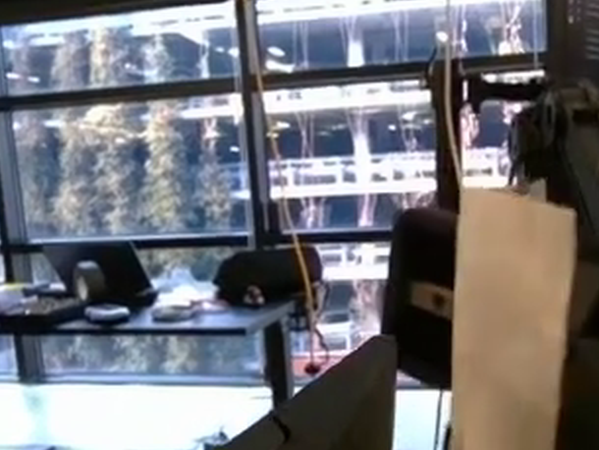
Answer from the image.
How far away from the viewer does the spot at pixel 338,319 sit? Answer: Around 336cm.
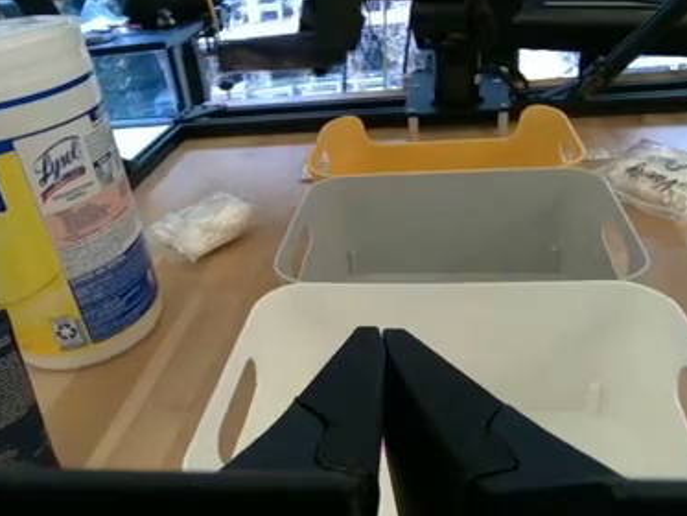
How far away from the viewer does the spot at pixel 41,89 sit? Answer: Around 32cm.
